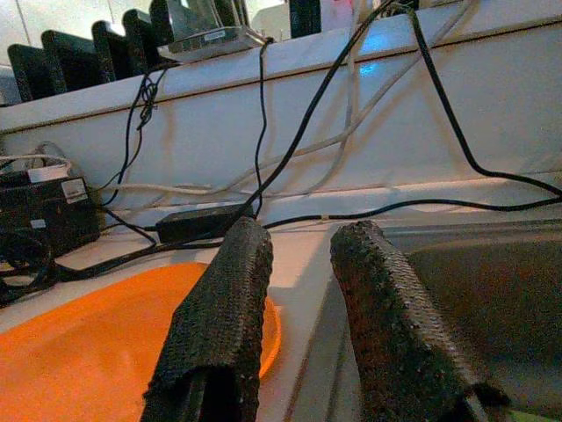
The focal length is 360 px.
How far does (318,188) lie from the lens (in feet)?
1.600

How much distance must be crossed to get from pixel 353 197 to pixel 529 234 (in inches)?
7.80

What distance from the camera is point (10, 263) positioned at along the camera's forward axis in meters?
0.456

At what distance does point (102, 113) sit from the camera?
1.819 feet

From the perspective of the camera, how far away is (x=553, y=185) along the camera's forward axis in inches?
15.33

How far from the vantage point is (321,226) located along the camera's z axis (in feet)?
1.500

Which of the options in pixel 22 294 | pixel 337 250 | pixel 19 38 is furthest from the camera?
pixel 19 38

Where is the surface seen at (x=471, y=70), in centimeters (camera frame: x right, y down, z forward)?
(21.2, -15.1, 38.9)

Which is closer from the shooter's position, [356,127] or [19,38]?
[356,127]

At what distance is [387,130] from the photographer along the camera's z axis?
1.427ft

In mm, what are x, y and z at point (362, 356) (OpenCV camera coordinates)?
(19, 34, 80)

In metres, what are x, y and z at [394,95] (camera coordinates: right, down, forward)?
(0.135, -0.132, 0.418)

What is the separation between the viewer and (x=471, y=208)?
41.9cm

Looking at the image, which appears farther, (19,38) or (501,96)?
(19,38)

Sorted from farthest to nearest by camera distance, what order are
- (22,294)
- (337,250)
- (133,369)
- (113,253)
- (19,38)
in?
(19,38) > (113,253) > (22,294) > (133,369) > (337,250)

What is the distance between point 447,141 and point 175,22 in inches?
16.70

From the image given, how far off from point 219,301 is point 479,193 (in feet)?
1.417

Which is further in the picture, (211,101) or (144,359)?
(211,101)

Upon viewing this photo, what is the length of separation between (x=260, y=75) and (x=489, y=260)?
13.23 inches

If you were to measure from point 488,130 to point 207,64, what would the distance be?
357mm

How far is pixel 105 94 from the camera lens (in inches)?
20.88

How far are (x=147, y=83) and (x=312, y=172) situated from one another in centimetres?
26.4

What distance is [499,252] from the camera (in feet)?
1.145
